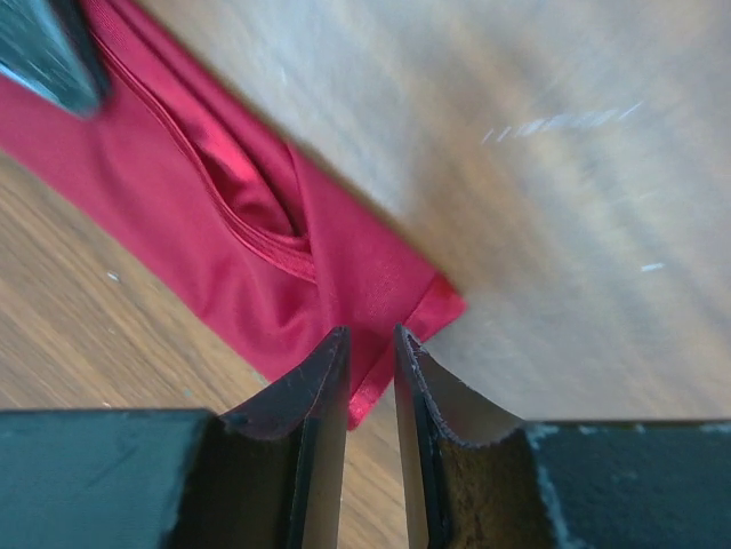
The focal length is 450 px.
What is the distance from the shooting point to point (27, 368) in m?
0.24

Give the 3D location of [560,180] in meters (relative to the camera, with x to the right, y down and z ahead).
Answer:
(0.061, -0.033, 0.148)

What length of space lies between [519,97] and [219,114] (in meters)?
0.10

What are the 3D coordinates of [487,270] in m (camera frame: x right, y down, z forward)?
(0.041, -0.004, 0.165)

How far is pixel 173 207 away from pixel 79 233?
0.187 ft

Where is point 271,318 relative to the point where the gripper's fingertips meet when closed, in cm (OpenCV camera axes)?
(-4.0, -0.3, 3.1)

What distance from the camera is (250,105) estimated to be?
0.16 m

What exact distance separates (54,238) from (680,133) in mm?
250

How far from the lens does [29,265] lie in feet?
0.70

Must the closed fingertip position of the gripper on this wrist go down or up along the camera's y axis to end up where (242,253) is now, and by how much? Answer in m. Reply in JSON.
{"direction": "up", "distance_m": 0.029}

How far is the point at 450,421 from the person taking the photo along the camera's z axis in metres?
0.07

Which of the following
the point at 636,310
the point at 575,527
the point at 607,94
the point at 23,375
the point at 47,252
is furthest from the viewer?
the point at 23,375

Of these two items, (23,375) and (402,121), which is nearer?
(402,121)

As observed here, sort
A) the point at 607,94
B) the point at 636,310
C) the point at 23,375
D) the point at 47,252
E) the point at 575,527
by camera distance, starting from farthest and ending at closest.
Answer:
the point at 23,375 > the point at 47,252 > the point at 636,310 > the point at 607,94 > the point at 575,527

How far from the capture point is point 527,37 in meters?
0.13

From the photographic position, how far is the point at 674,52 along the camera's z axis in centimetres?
12.8

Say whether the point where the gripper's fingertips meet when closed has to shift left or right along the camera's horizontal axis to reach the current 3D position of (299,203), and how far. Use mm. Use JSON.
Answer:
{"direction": "left", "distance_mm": 26}

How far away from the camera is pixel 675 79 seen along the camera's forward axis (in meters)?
0.13

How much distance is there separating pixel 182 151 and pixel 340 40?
7.0cm

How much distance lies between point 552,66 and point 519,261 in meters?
0.06

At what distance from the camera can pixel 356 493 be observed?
223mm

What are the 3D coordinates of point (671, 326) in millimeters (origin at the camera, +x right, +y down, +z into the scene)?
(105, 16, 158)

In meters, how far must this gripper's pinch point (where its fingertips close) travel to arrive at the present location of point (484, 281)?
0.05

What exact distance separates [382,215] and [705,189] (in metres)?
0.10

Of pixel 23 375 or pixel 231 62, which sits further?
pixel 23 375

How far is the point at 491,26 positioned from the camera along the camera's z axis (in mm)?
135

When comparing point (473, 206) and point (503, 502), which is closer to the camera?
point (503, 502)
